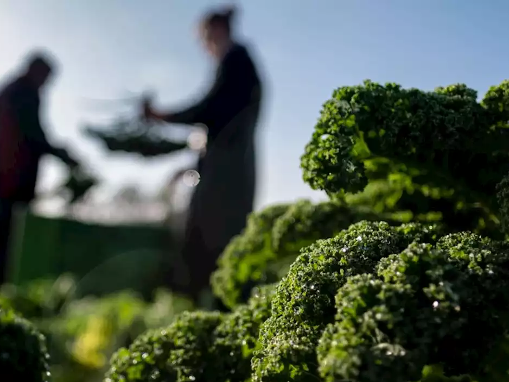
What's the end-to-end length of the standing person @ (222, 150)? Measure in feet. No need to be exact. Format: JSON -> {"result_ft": 5}
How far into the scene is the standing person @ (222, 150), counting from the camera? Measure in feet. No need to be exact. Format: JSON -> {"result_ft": 13}
